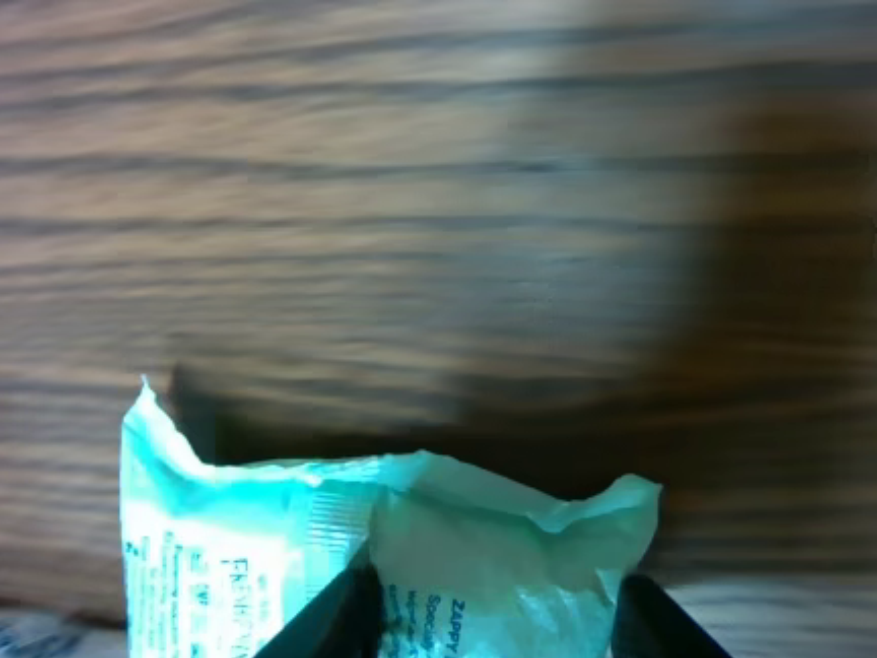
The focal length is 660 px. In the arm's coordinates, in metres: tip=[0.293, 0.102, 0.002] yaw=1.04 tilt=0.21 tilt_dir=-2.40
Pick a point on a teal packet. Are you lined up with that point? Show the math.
Teal packet: pixel (504, 559)
Where the gripper would land: (500, 605)
Offset right in the picture ≈ 0.001 m
Offset up in the picture ≈ 0.011 m
Picture right, in the arm's axes = (cos(yaw), sin(yaw)) = (cos(1.04), sin(1.04)) = (0.506, 0.862)
Picture up, in the arm's axes = (-sin(yaw), cos(yaw)) = (-0.862, 0.506)
Move = offset right × picture right + offset up × picture up = 0.001 × (0.506, 0.862) + 0.011 × (-0.862, 0.506) = (-0.009, 0.006) m
Target = tip + move = (0.293, 0.102) + (-0.009, 0.006) = (0.284, 0.108) m
Distance to move = √((-0.009)² + 0.006²) = 0.011 m
Lined up (within 0.02 m)? 0.011 < 0.02, so yes
